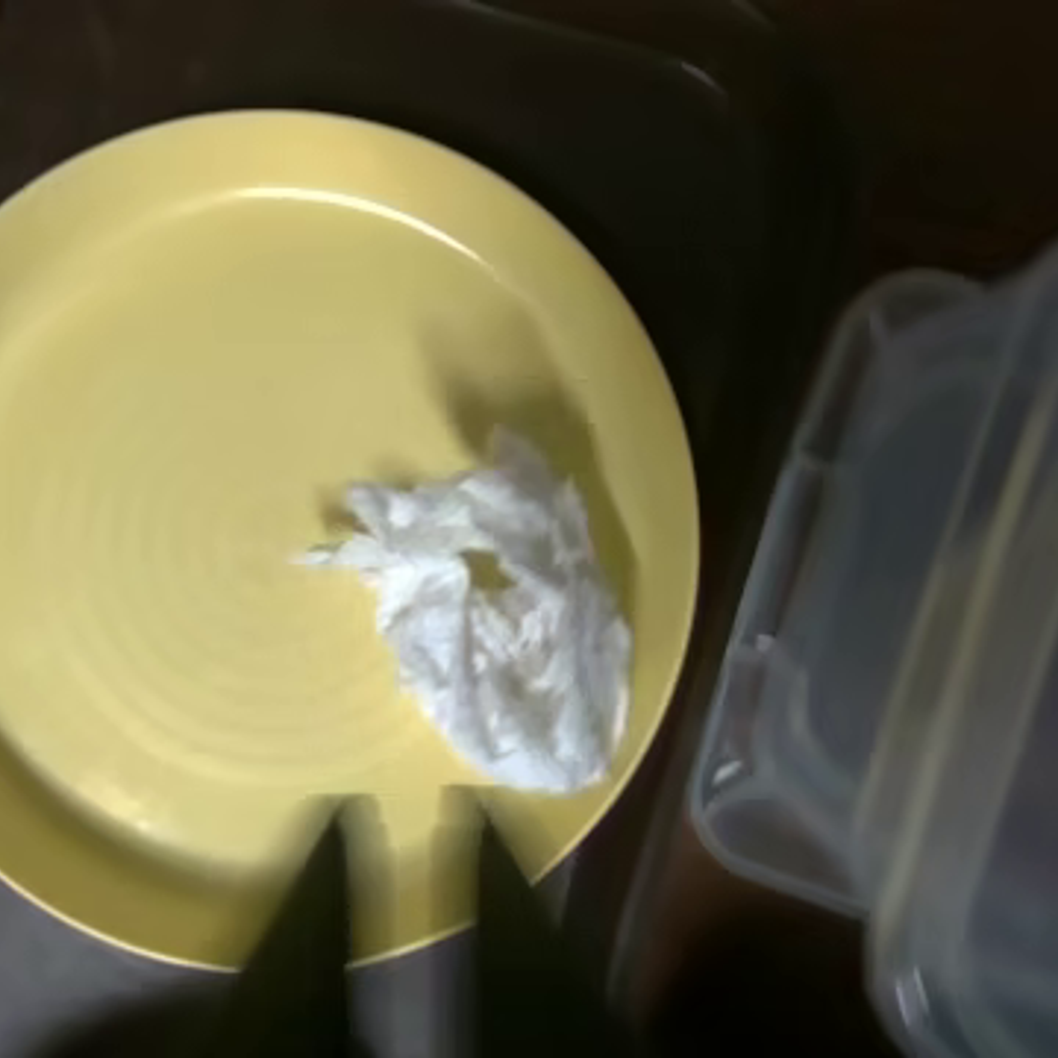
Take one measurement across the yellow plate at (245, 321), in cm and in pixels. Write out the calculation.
Real size ≈ 16.9 cm
Edge pixels: (247, 112), (287, 851)
Apparent size = √((287 − 247)² + (851 − 112)²) = 740 px
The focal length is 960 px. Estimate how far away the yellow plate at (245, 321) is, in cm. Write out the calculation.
Depth = focal length × real size ÷ apparent size = 960 × 16.9 ÷ 740 = 21.9 cm
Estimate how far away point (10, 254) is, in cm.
21.3
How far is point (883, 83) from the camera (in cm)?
22.0
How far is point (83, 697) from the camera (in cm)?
22.7
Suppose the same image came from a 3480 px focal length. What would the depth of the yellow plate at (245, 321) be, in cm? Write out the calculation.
Depth = focal length × real size ÷ apparent size = 3480 × 16.9 ÷ 740 = 79.5 cm
